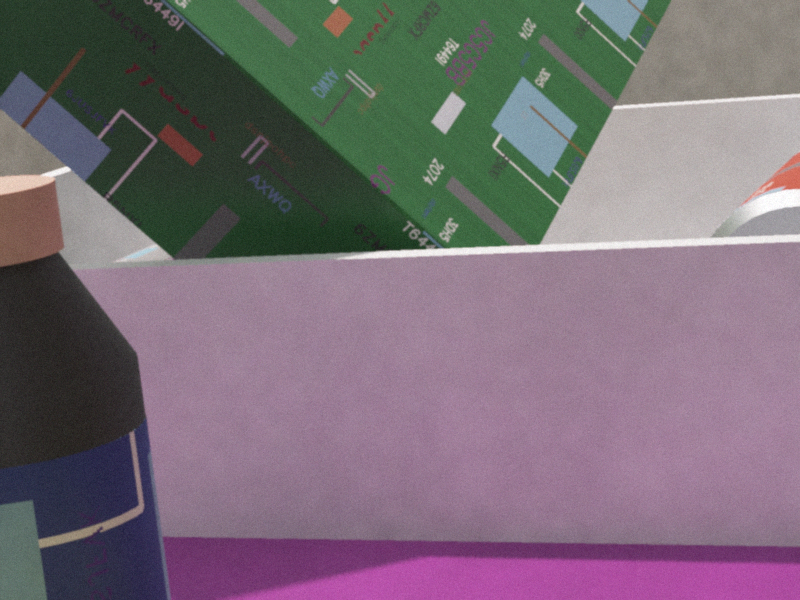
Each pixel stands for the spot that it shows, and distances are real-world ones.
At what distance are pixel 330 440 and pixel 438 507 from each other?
1.31 inches

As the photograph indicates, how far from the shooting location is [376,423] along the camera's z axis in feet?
1.69

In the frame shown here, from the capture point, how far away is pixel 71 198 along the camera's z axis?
2.502ft

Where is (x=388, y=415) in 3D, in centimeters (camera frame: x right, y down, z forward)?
(-0.3, 3.0, 51.2)

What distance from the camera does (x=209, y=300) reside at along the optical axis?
522mm

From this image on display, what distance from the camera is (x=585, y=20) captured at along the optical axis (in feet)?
2.06

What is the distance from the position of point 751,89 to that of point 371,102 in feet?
10.33

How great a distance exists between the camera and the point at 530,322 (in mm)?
493

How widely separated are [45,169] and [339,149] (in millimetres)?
3655

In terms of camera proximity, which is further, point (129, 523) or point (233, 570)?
point (233, 570)

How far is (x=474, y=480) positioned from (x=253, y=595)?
0.06 meters

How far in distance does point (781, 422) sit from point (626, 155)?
0.31 meters

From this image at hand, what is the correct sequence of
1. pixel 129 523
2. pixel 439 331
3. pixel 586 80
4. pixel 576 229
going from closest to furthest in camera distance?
1. pixel 129 523
2. pixel 439 331
3. pixel 586 80
4. pixel 576 229

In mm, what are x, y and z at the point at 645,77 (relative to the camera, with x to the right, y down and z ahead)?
(450, -408, 3654)

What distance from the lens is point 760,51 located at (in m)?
3.58

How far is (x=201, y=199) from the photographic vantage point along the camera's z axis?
0.53 meters

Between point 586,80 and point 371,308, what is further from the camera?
point 586,80

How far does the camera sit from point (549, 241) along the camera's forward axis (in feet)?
2.61

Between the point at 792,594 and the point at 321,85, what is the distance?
180 mm

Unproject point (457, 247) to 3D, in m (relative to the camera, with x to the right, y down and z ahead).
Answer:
(0.015, -0.014, 0.519)

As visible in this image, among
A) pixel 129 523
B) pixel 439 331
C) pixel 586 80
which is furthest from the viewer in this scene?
pixel 586 80

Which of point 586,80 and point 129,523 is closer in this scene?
point 129,523

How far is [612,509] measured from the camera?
1.628 ft
